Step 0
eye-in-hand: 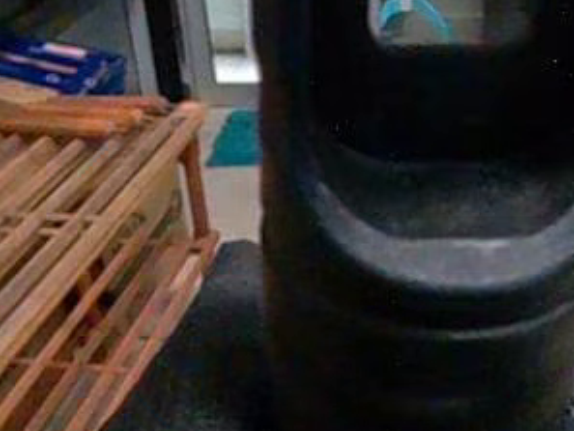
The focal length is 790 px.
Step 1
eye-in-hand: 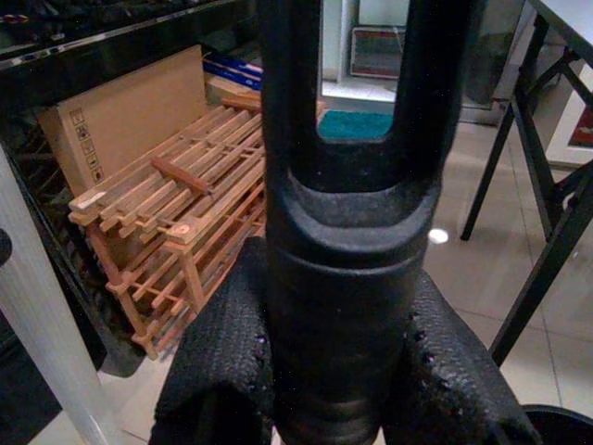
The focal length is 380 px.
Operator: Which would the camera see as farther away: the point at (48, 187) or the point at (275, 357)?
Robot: The point at (48, 187)
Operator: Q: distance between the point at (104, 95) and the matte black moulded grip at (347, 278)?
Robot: 79.7 cm
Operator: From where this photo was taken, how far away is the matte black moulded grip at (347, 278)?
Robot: 5.4 cm
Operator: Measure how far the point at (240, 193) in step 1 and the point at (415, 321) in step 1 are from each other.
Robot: 64.4 cm
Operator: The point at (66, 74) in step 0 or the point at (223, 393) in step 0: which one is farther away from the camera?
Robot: The point at (66, 74) in step 0
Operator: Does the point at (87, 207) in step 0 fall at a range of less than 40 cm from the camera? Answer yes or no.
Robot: No
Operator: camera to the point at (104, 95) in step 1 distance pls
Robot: 71.1 cm
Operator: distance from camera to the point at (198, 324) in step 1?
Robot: 6.3 cm
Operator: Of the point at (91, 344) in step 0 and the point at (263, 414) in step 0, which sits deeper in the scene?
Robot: The point at (91, 344) in step 0
